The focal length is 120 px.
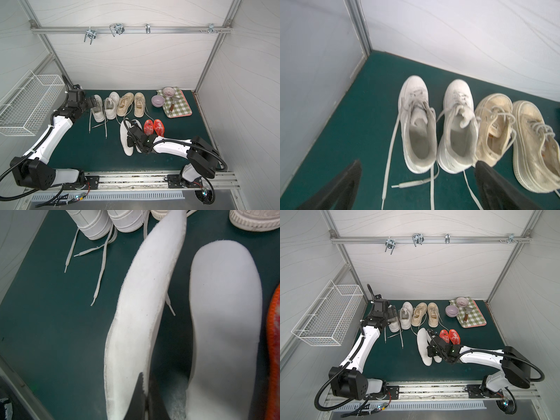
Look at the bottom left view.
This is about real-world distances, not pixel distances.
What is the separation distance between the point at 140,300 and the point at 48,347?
279mm

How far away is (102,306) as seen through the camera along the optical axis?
0.809 feet

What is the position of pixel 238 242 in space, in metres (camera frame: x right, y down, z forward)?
(0.155, -0.106, 0.177)

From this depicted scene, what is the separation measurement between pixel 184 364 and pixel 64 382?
9.13 inches

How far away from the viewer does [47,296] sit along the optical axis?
0.322 m

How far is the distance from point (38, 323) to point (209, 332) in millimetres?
384

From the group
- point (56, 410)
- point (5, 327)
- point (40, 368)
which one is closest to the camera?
point (56, 410)

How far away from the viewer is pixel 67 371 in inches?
9.57

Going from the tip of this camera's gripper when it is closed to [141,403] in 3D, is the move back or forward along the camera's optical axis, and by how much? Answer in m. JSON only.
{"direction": "back", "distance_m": 0.030}

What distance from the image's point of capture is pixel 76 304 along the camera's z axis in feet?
0.905

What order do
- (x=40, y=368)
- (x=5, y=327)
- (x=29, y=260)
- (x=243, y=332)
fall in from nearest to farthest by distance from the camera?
(x=243, y=332) → (x=40, y=368) → (x=5, y=327) → (x=29, y=260)

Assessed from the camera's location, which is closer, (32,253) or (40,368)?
(40,368)

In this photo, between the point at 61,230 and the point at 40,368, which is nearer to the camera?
the point at 40,368

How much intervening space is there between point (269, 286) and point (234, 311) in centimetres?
6.6

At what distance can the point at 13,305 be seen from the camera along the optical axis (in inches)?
14.69

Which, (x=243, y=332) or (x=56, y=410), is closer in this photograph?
(x=243, y=332)

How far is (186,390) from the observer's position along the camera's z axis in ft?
0.479

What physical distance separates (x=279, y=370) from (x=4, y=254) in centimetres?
68.9

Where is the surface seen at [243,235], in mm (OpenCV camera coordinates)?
(163, -117, 177)

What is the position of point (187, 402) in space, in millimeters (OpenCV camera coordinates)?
(58, 99, 143)

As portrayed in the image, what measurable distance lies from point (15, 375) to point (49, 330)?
0.132m

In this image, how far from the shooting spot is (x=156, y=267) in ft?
0.336

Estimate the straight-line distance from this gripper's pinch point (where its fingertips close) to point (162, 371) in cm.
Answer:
9.2

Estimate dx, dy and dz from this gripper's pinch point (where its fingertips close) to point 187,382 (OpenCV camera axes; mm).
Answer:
(58, 38, 68)

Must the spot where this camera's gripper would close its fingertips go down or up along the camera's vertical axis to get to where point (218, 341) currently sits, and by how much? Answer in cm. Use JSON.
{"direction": "up", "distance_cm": 1.9}

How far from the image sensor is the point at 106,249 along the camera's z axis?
276 millimetres

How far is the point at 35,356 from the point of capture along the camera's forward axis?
28.6 centimetres
